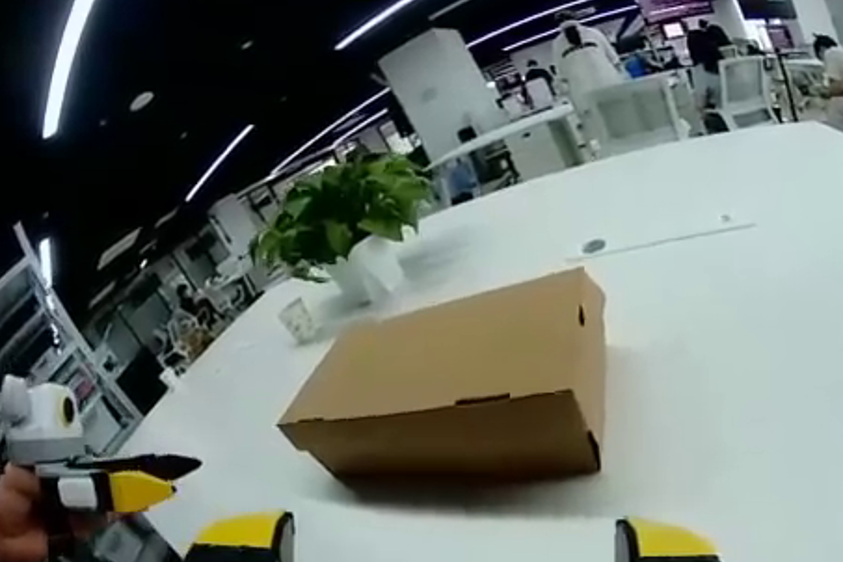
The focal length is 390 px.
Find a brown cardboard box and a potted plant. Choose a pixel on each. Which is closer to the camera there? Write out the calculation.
Brown cardboard box: pixel (482, 386), depth ≈ 26.6 cm
Potted plant: pixel (343, 214), depth ≈ 69.8 cm
Depths: 26.6 < 69.8
Closer: brown cardboard box
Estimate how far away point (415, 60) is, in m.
4.419
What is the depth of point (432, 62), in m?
4.415
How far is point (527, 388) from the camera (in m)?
0.242
